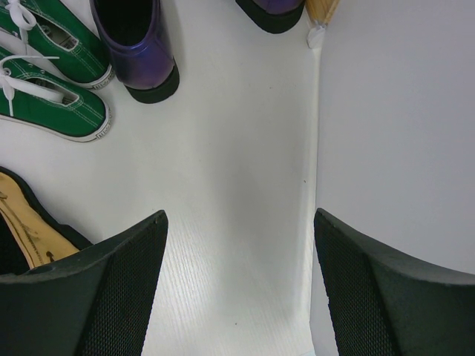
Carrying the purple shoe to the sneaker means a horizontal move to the left in the frame.
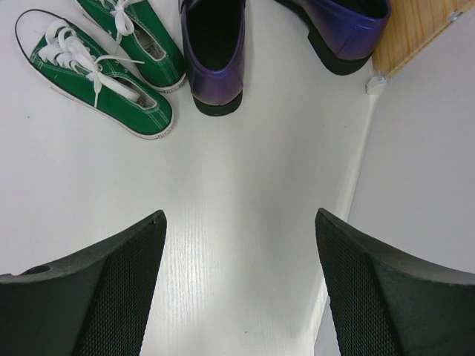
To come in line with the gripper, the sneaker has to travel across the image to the right.
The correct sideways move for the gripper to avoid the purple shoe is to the right.
